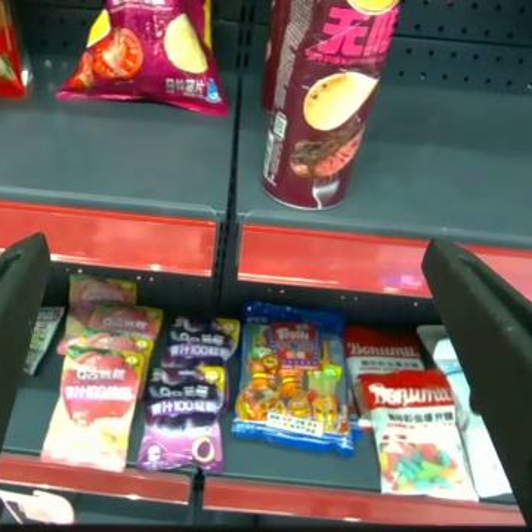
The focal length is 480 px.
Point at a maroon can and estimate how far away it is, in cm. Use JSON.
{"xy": [340, 30], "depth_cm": 26.7}
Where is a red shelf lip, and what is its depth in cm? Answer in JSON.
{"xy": [96, 237], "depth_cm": 33.6}
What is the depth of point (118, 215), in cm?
33.2
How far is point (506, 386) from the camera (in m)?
0.09
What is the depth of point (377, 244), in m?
0.33
